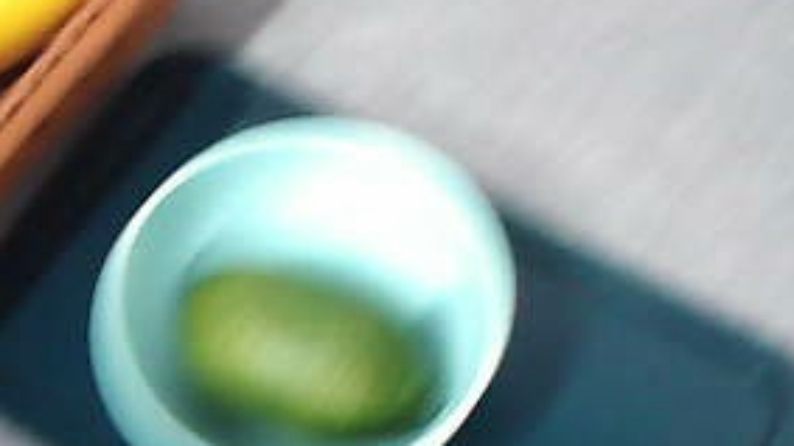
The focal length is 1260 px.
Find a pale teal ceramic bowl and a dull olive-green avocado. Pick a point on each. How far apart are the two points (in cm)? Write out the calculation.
Pale teal ceramic bowl: at (352, 203), depth ≈ 40.5 cm
Dull olive-green avocado: at (281, 346), depth ≈ 37.0 cm
Gap in the image plane ≈ 5.2 cm
Depth gap = 40.5 - 37.0 = 3.5 cm
Straight-line distance = √(gap in the image plane² + depth gap²) = √(5.2² + 3.5²) = 6.3 cm
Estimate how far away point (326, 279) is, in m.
0.404
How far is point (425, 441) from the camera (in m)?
0.354
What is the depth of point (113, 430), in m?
0.426
